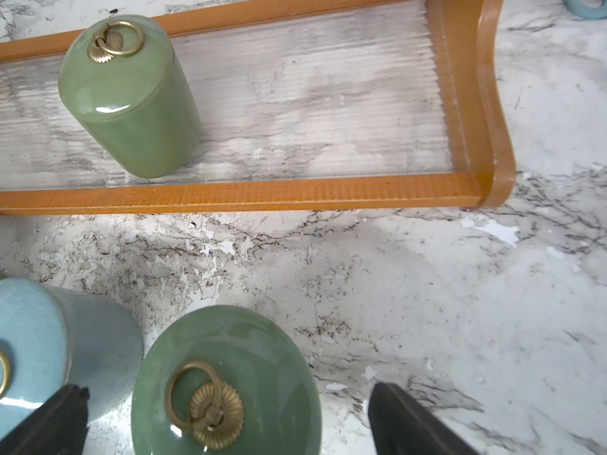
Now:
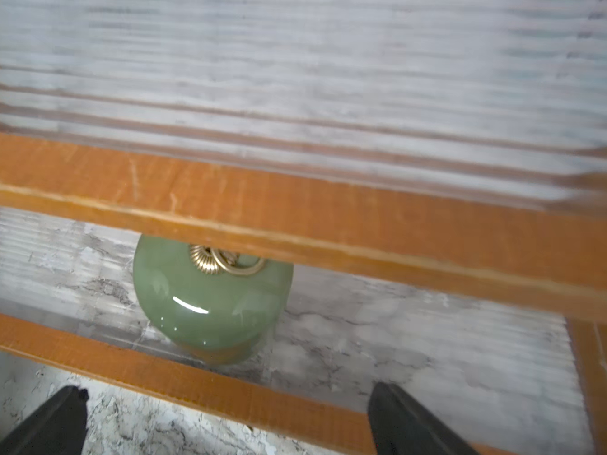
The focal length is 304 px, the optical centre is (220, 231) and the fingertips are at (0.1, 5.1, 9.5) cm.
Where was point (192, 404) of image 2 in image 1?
[141, 206]
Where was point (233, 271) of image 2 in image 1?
[122, 53]
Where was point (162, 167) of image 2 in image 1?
out of view
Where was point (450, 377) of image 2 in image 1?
[344, 152]
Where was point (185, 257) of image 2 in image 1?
[87, 61]
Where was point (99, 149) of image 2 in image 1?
out of view
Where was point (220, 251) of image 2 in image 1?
[105, 41]
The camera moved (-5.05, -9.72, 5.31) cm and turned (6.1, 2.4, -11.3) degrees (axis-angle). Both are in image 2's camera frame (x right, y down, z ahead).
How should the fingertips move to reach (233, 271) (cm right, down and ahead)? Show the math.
Same point in image 1: (122, 53)
Lens distortion: small, but non-square pixels can throw off triangulation
Depth ≈ 12.0 cm
Right of the camera = (x - centre x) × depth / focal length = (233 - 220) × 12.0 / 304 = 0.5 cm
Down from the camera = (y - centre y) × depth / focal length = (271 - 231) × 12.0 / 304 = 1.6 cm
From the fingertips = (right, down, depth) - fingertips = (0.5, 1.6, 12.0) - (0.1, 5.1, 9.5) = (0.4, -3.5, 2.5) cm
Between the fingers? no
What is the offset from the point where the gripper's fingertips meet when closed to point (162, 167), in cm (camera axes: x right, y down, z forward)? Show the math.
Same point in image 1: out of view, so can't triangulate
Depth ≈ 8.1 cm
Right of the camera = (x - centre x) × depth / focal length = (162 - 220) × 8.1 / 304 = -1.5 cm
Down from the camera = (y - centre y) × depth / focal length = (167 - 231) × 8.1 / 304 = -1.7 cm
From the fingertips = (right, down, depth) - fingertips = (-1.5, -1.7, 8.1) - (0.1, 5.1, 9.5) = (-1.6, -6.8, -1.4) cm
Between the fingers? no
